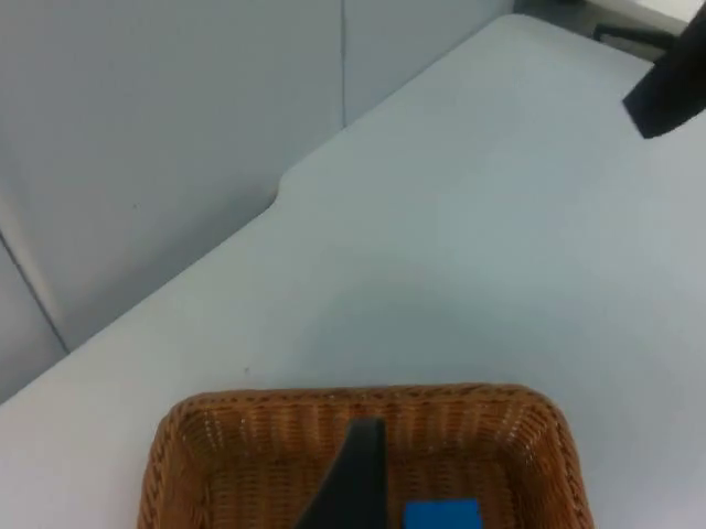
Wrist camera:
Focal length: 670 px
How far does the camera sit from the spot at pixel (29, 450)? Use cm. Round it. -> 54cm
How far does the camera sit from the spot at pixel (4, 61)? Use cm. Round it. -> 45cm
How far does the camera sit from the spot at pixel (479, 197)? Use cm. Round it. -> 74cm
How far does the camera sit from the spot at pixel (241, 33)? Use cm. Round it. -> 61cm
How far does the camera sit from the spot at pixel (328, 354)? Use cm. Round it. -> 61cm
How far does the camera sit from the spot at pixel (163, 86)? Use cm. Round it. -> 57cm
